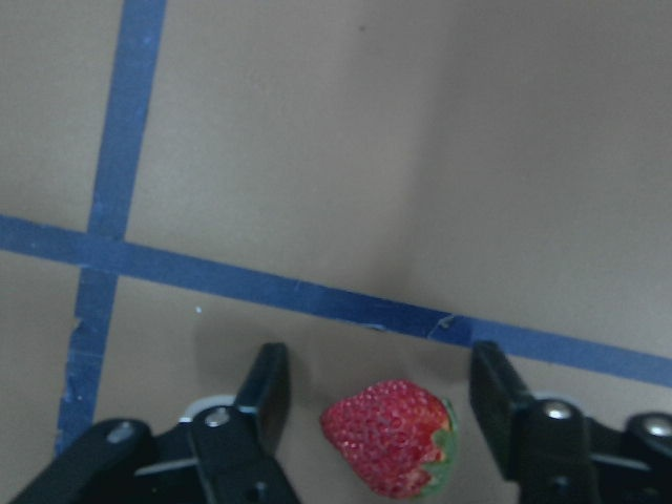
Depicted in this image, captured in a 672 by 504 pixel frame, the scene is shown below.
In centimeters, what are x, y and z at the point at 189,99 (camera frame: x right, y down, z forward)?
(-4.0, -3.9, 12.6)

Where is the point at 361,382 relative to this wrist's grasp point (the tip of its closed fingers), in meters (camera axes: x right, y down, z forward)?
(-0.006, 0.002, -0.008)

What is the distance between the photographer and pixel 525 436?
10.3cm

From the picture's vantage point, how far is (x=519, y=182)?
140 mm

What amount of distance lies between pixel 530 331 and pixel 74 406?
0.139m

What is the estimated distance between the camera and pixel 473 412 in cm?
15.4

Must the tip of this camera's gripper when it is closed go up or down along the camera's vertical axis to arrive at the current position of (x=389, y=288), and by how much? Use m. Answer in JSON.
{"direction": "up", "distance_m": 0.028}

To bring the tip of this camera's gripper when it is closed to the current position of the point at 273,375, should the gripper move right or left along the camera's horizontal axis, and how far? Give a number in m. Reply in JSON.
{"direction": "left", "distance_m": 0.030}

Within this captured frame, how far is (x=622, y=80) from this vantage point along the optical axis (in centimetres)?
13.6

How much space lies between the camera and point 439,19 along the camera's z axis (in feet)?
0.417

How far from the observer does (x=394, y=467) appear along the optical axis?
0.428ft

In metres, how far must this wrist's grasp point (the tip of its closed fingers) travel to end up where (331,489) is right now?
0.043

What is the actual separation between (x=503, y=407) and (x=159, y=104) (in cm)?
11.6

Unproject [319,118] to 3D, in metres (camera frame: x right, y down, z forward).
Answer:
(-0.007, -0.035, 0.130)

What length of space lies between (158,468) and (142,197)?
0.226ft

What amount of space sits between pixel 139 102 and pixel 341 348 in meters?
0.088

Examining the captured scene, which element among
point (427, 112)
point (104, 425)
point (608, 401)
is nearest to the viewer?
point (104, 425)

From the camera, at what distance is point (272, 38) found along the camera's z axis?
0.124 m

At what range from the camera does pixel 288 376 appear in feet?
0.487

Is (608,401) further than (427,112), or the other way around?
(608,401)

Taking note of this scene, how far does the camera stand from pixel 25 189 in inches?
5.03

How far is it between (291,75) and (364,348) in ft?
0.264

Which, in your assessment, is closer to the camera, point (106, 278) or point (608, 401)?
point (106, 278)

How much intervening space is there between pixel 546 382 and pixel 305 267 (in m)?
0.087

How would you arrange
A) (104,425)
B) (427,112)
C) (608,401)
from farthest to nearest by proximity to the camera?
1. (608,401)
2. (427,112)
3. (104,425)

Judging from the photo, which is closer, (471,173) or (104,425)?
(104,425)

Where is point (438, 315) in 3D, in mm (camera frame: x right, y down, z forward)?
(28, 20, 148)
